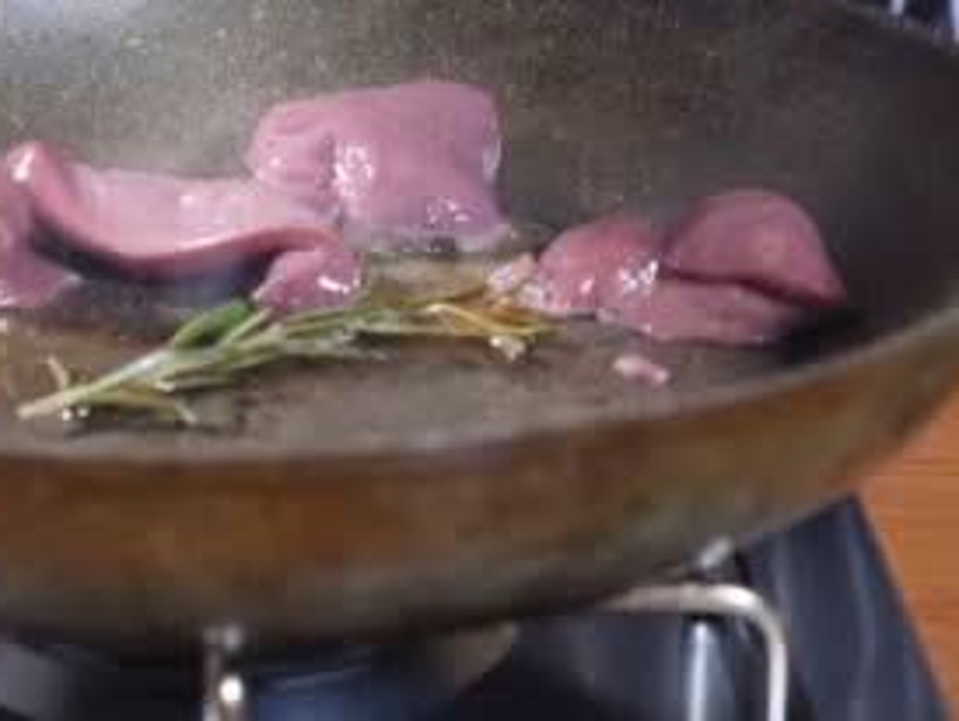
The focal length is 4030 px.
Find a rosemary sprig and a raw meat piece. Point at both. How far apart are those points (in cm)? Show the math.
Rosemary sprig: at (285, 341), depth ~ 69.8 cm
Raw meat piece: at (138, 229), depth ~ 74.1 cm
Difference across the image ~ 3.2 cm
Depth difference = 74.1 - 69.8 = 4.3 cm
Total distance = sqrt(difference across the image**2 + depth difference**2) = sqrt(3.2**2 + 4.3**2) = 5.4 cm
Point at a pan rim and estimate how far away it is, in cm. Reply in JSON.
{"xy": [330, 449], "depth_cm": 55.8}
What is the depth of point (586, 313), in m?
0.72
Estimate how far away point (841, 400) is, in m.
0.58
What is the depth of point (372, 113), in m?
0.76
